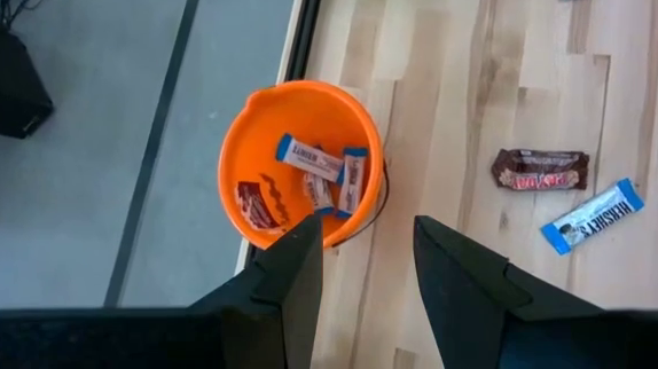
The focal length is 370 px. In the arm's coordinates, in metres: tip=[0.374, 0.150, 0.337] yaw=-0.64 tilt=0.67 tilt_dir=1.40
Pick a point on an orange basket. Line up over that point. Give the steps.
Orange basket: at (305, 109)
Spot straight below the gripper: (446, 249)
Offset right in the image ≈ -0.131 m
Offset up in the image ≈ 0.148 m
Image right, in the arm's axes = (cos(yaw), sin(yaw)) = (cos(-0.64), sin(-0.64)) = (0.802, -0.597)
Image up, in the arm's axes = (-sin(yaw), cos(yaw)) = (0.597, 0.802)
Move = offset right · image right + offset up · image up = -0.131 · (0.802, -0.597) + 0.148 · (0.597, 0.802) = (-0.017, 0.197) m
Target = tip + move = (0.374, 0.150) + (-0.017, 0.197) = (0.357, 0.347) m
Length of the move = √((-0.017)² + 0.197²) = 0.198 m
Lined up before moving (within 0.02 m)? 0.198 ≥ 0.02, so no
